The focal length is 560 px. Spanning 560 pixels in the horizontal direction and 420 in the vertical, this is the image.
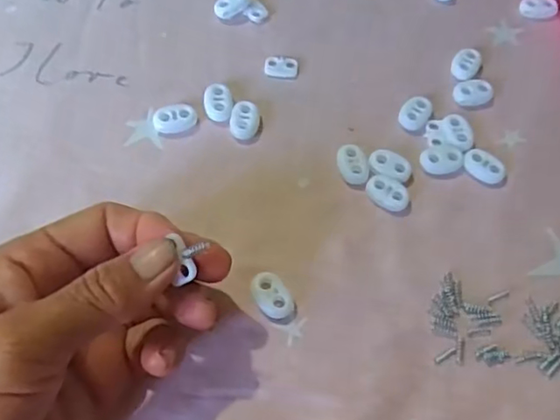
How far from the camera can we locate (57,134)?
28.8 centimetres

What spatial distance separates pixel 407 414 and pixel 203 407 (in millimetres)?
85

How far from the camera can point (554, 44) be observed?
334 millimetres

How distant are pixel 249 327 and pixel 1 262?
10.4 cm

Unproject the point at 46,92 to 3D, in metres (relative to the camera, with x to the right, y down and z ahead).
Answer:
(-0.125, -0.063, 0.301)

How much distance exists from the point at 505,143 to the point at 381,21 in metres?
0.105

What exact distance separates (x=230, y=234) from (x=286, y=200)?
3.4 cm

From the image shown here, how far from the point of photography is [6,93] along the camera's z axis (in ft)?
0.980

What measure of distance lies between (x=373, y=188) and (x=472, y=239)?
54 mm

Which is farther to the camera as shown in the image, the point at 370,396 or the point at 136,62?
the point at 136,62

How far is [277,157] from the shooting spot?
0.291 meters

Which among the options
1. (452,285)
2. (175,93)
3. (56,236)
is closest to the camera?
(56,236)

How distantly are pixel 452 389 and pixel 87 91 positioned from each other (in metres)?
0.235

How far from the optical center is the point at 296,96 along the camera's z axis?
0.309 meters

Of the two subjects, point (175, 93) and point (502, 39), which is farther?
point (502, 39)

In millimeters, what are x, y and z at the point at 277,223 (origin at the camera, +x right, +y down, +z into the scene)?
(-1, 7, 274)

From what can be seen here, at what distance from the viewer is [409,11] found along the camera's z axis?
13.59 inches

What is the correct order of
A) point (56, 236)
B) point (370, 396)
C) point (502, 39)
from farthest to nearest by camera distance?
point (502, 39), point (370, 396), point (56, 236)

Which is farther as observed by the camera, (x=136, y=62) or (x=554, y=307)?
(x=136, y=62)

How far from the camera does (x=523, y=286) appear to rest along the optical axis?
264mm

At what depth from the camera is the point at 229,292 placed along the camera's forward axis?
25.3 centimetres

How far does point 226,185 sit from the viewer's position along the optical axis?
28.2cm

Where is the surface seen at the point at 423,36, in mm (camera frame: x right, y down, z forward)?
(86, -103, 335)
